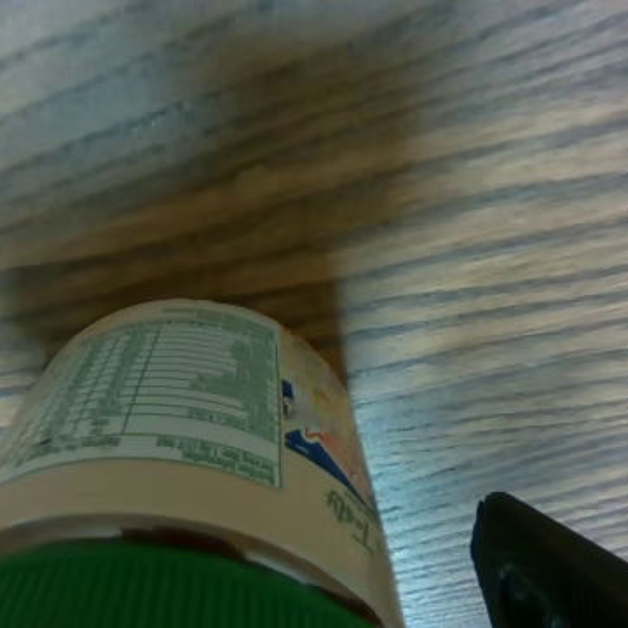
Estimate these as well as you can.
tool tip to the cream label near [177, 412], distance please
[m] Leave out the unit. 0.029
